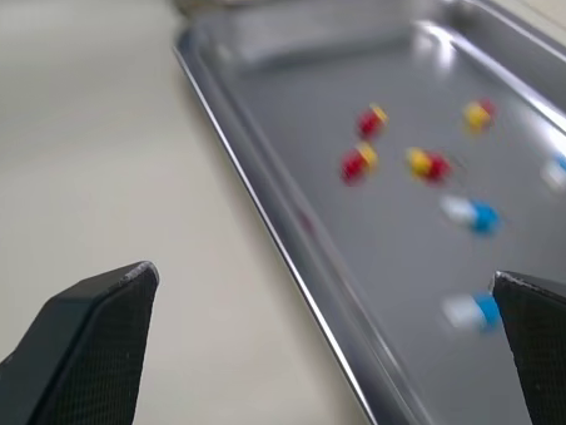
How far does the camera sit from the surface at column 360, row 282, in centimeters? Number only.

18.6

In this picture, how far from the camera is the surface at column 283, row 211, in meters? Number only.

0.193

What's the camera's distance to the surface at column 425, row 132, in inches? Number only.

10.4

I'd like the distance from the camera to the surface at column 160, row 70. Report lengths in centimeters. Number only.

30.0

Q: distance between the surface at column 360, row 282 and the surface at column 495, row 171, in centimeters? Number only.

10.6

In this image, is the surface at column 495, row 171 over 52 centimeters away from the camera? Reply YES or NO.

NO

